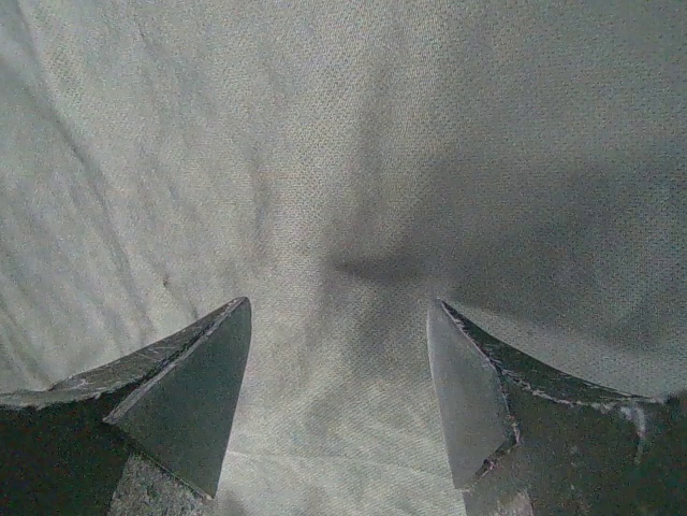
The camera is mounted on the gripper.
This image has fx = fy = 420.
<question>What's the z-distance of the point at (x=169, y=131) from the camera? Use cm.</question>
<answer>Approximately 17.6 cm.</answer>
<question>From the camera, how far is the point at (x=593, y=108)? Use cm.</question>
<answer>Estimated at 11.9 cm.</answer>
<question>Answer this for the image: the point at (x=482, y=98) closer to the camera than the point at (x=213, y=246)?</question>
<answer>yes</answer>
